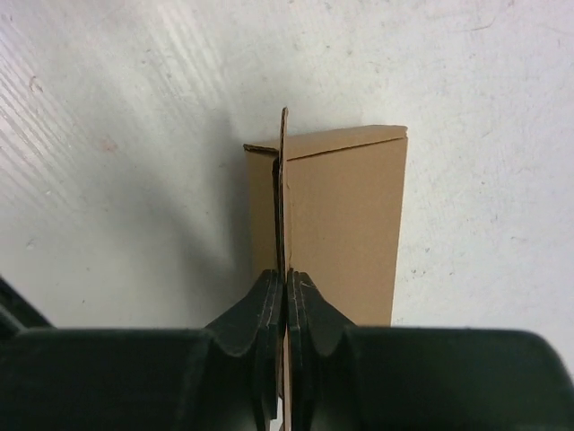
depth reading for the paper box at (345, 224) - 17.2 cm
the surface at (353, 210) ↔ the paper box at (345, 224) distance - 0.8 cm
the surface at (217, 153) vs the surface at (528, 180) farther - the surface at (528, 180)
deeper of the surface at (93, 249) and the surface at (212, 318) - the surface at (212, 318)
